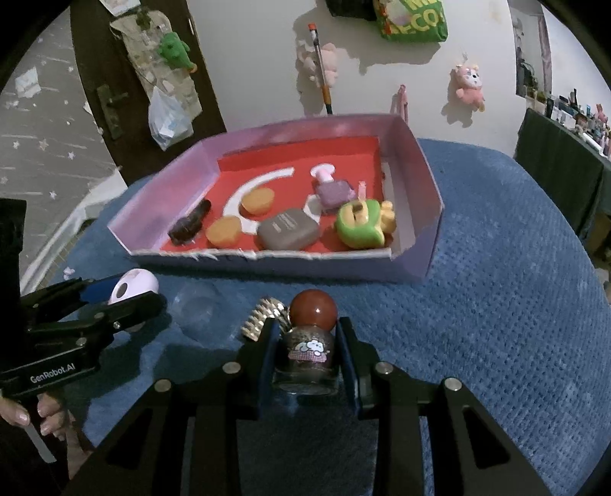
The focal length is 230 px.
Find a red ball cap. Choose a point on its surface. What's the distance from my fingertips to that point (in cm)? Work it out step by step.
Where the fingertips would meet: pixel (308, 329), depth ≈ 12.9 cm
Red ball cap: pixel (312, 307), depth ≈ 11.4 cm
Ahead = object depth − fingertip depth = 11.4 − 12.9 = -1.5 cm
Right of the fingertips ≈ 0.2 cm
Down from the fingertips ≈ -1.6 cm
Distance = √(ahead² + right² + down²) = √((-1.5)² + 0.2² + (-1.6)²) = 2.2 cm
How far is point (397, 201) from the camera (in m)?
0.225
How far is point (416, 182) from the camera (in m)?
0.174
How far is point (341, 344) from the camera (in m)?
0.099
